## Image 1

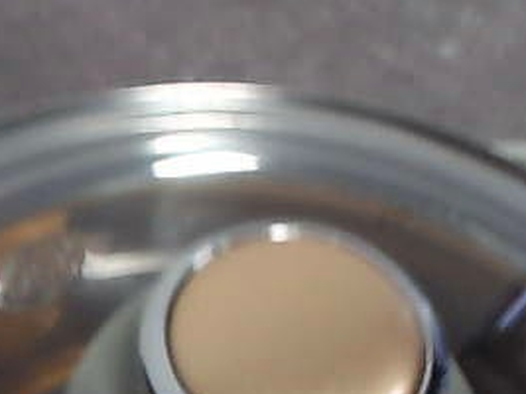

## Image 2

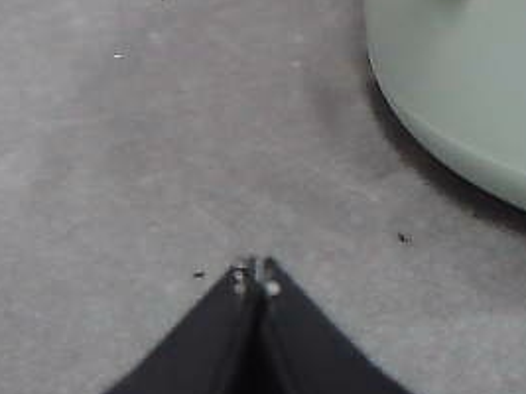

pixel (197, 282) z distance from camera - 0.313 meters
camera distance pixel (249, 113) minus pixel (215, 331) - 0.286 meters
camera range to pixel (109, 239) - 0.339 meters
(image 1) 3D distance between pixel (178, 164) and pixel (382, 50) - 0.288 meters
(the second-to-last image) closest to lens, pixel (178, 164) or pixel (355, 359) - pixel (355, 359)
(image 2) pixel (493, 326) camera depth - 0.277 meters
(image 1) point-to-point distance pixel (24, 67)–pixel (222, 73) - 0.104 meters
